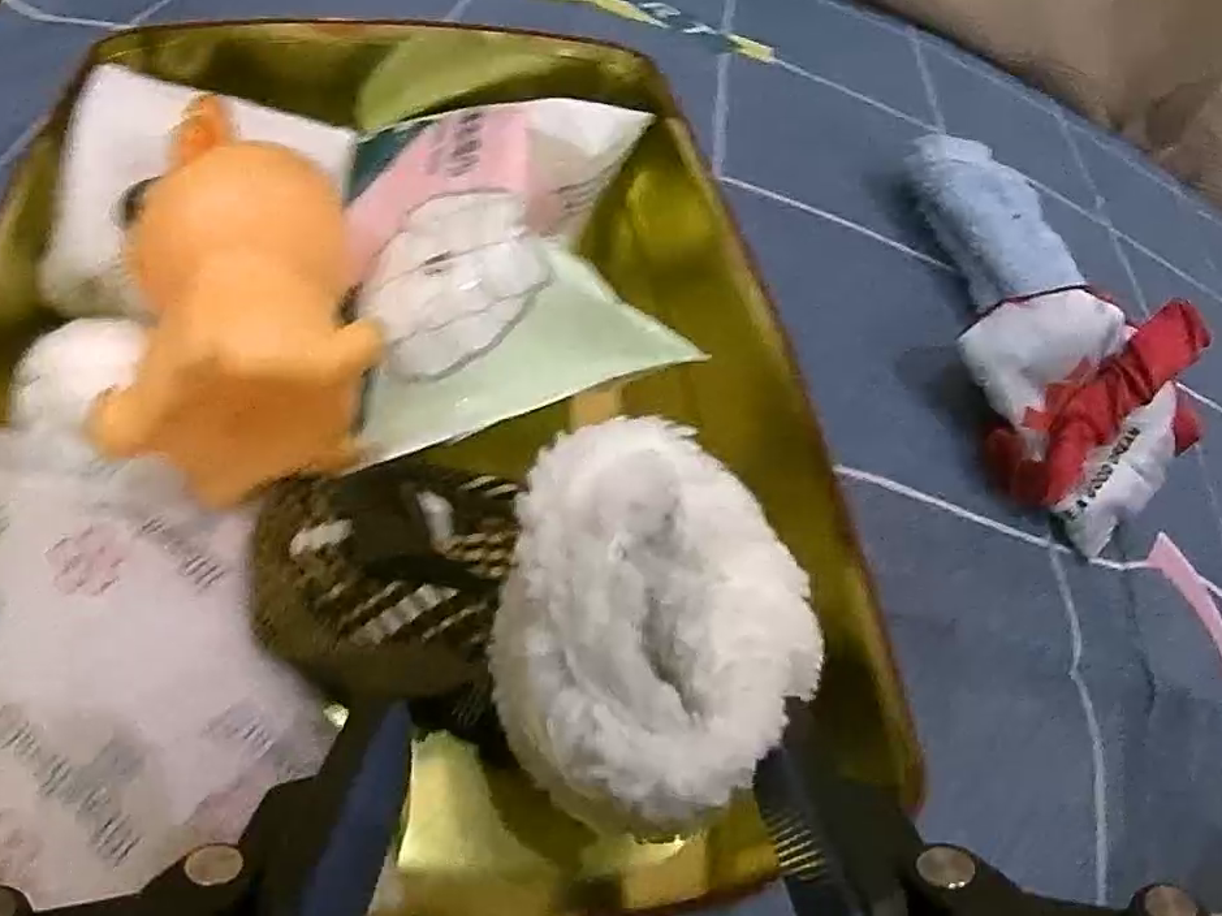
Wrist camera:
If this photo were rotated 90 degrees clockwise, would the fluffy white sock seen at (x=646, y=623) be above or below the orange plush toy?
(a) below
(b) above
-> (a)
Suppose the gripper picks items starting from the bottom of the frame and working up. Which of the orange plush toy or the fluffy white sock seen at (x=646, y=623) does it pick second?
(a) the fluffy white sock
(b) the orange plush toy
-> (b)
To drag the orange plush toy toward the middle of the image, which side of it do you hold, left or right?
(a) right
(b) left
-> (a)
